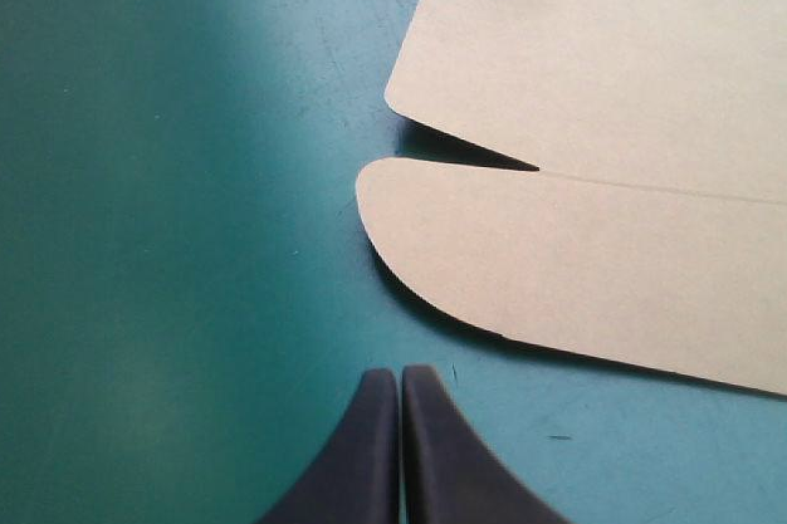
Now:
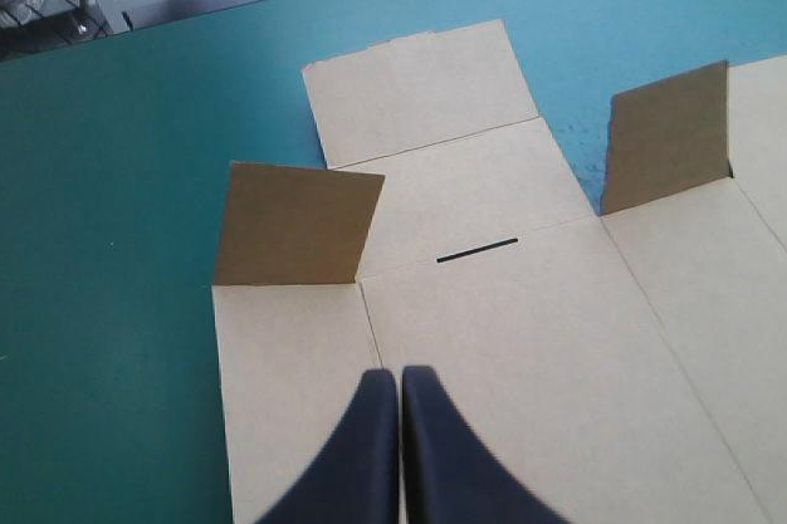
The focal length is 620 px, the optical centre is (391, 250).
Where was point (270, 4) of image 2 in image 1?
out of view
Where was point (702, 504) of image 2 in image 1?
[717, 263]
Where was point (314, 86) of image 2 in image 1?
out of view
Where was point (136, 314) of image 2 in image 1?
[92, 138]
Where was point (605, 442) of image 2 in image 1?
[604, 216]
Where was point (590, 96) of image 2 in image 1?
out of view
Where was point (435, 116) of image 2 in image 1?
out of view
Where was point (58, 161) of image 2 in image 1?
[21, 21]
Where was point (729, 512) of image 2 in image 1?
[749, 268]
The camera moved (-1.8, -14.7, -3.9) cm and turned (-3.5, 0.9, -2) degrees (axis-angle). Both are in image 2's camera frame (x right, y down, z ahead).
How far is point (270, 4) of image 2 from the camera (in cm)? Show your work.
Match in image 1: out of view, so can't triangulate
Depth ≈ 62.0 cm
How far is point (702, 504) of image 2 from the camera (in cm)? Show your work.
Match in image 1: (717, 263)
Lens distortion: small
Corrected for the turn = (717, 263) rotated by (3.5, -0.9, 2) degrees = (705, 236)
Disparity in y = 236 - 504 = -268 px
Pixels from centre = 236 - 250 = -14 px
Depth = (focal length · move down - pixels from centre · move ahead) / disparity = (620 · (-14.7) - (-14) · (-3.9)) / (-268) = (-9114 - 54.6) / (-268) = -9168.6 / (-268) = 34.2 cm
